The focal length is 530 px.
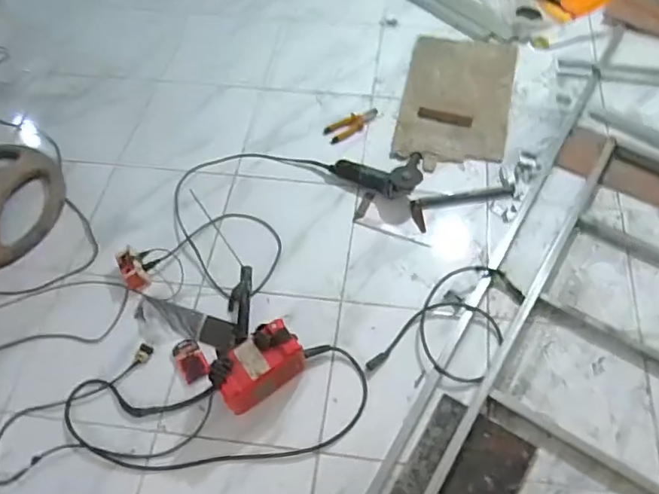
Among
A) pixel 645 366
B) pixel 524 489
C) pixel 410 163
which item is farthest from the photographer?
pixel 410 163

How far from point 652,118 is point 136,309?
1.950 metres

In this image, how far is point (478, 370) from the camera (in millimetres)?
1399

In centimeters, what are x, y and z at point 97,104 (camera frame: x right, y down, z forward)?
(-91.9, -56.7, 214.6)

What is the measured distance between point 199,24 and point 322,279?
4.924 feet

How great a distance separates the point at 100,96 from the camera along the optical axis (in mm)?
2189

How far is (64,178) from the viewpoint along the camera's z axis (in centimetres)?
187.5

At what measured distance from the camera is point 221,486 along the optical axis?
4.331 feet

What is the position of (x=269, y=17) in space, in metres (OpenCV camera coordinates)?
(-0.271, -1.037, 2.410)

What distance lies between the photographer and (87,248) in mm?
1700

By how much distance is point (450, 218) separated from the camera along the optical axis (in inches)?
66.10

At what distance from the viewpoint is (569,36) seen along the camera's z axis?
86.46 inches

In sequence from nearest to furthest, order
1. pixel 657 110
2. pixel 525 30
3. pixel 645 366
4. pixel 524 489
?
pixel 524 489, pixel 645 366, pixel 657 110, pixel 525 30

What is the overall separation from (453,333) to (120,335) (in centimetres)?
92.4

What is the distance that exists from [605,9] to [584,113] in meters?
0.682

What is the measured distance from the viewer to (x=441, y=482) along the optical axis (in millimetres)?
1234

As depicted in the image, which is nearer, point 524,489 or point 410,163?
point 524,489

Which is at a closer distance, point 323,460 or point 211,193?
point 323,460

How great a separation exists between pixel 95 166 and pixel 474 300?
1367 mm

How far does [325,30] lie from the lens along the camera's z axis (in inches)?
92.31

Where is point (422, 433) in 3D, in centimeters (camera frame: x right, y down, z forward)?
(23.3, 46.9, 132.3)

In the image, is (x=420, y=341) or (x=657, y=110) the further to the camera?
(x=657, y=110)

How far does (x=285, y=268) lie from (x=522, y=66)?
1.265m
